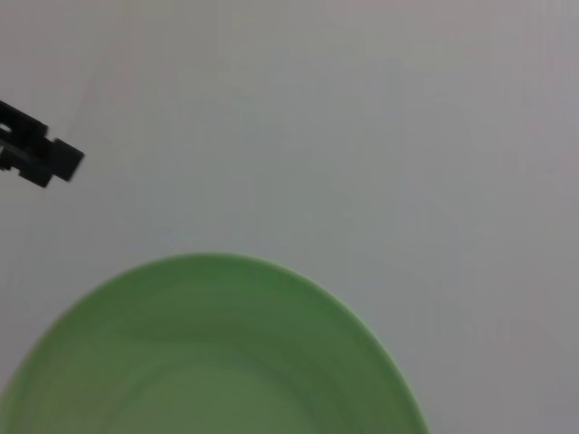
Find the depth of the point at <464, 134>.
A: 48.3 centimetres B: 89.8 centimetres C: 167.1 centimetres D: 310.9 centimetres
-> A
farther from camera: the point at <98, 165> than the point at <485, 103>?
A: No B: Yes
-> B
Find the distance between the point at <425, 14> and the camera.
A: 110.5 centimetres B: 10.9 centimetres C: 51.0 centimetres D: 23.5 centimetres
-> C
